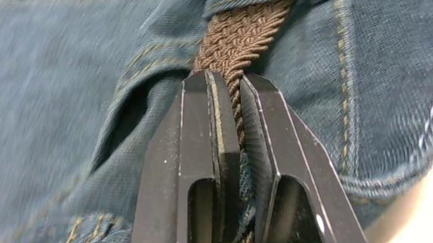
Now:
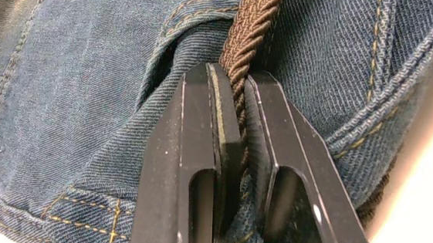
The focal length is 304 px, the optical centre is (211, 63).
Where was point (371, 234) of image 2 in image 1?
out of view
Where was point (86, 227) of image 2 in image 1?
out of view
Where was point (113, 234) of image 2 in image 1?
out of view
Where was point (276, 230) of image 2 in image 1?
on the gripper
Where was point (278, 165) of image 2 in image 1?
on the gripper
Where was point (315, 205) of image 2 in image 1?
on the gripper
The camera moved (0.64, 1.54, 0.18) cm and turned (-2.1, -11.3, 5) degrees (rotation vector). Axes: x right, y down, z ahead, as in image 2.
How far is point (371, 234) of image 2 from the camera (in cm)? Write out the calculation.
In image 1: out of view, so can't triangulate
Estimated depth ≈ 9.1 cm
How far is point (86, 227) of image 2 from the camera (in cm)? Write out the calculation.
In image 1: out of view, so can't triangulate
Estimated depth ≈ 8.1 cm
